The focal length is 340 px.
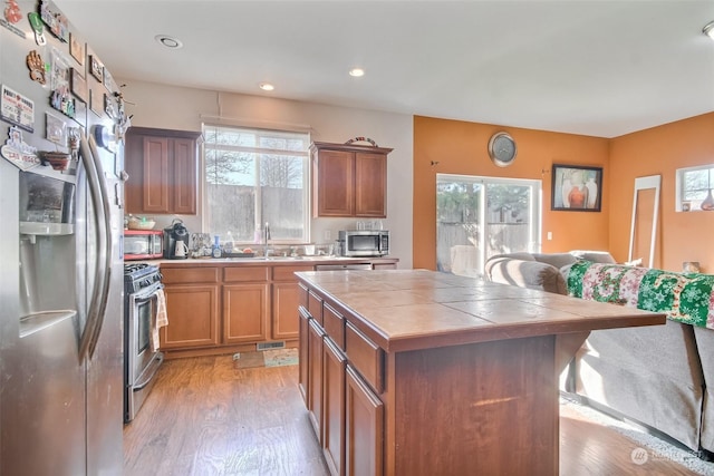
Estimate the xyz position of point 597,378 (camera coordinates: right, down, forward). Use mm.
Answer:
(1626, 950, 2291)

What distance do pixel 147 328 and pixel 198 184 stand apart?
70.4 inches

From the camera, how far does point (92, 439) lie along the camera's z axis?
1.25 metres

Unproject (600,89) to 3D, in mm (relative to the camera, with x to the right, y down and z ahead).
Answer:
(2833, -1724, 3938)

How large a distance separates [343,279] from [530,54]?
284 cm

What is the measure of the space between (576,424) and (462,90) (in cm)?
344

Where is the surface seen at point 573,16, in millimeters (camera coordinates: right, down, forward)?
(1666, -1705, 2602)

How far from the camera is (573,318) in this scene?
3.58ft

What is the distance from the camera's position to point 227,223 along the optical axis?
411 cm

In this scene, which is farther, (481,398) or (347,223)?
(347,223)

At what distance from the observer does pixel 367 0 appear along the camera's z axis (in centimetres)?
239

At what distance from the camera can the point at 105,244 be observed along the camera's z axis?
1.25 m

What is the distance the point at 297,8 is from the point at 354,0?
0.43 meters

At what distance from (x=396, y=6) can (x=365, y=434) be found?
270 cm

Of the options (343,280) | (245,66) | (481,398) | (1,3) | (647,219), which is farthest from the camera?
(647,219)

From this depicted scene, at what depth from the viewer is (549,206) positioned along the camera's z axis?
5.54m

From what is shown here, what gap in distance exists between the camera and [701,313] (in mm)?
1688

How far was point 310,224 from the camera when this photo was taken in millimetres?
4375

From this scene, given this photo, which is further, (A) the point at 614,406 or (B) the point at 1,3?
(A) the point at 614,406

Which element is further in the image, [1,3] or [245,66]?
[245,66]

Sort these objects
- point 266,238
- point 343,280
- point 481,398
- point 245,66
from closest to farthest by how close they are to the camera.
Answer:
point 481,398 < point 343,280 < point 245,66 < point 266,238

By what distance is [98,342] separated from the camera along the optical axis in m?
1.28

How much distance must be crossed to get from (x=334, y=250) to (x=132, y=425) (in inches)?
107
